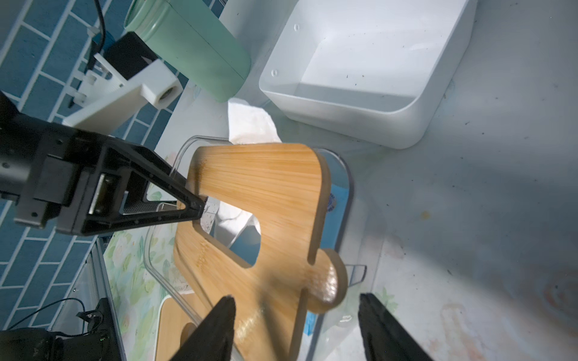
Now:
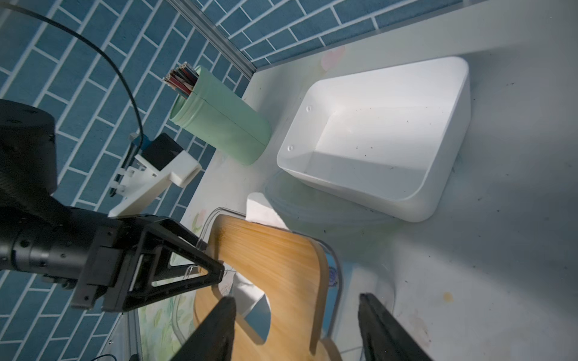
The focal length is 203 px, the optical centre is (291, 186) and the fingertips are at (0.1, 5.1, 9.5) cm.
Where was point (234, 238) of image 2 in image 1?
[217, 167]
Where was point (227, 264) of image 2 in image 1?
[208, 197]
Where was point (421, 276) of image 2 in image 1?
[402, 199]
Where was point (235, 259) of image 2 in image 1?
[218, 188]
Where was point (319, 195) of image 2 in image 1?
[304, 129]
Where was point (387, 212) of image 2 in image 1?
[374, 140]
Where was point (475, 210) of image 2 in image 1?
[461, 134]
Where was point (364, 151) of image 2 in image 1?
[354, 80]
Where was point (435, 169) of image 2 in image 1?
[432, 83]
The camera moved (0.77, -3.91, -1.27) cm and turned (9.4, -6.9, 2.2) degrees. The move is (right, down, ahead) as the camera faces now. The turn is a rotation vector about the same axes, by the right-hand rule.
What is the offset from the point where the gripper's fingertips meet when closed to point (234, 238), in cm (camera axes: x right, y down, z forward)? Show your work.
Same point in image 1: (217, 167)
Lens distortion: small, but non-square pixels can throw off triangulation
Depth by eye ≈ 19.3 cm
Right of the camera ≈ -5.4 cm
Down from the camera ≈ 4.6 cm
From the fingertips = (right, down, depth) − fingertips = (-5.4, 4.6, 19.3) − (0.1, 5.1, 9.5) = (-5.5, -0.5, 9.8) cm
Is that point where the fingertips would close? no
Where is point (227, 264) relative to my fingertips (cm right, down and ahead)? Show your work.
Same point in image 1: (208, 197)
Lens distortion: small, but non-square pixels can throw off triangulation
Depth by eye ≈ 20.6 cm
Right of the camera ≈ -6.5 cm
Down from the camera ≈ 7.4 cm
From the fingertips = (right, down, depth) − fingertips = (-6.5, 7.4, 20.6) − (0.1, 5.1, 9.5) = (-6.6, 2.3, 11.1) cm
Is that point where the fingertips would close? no
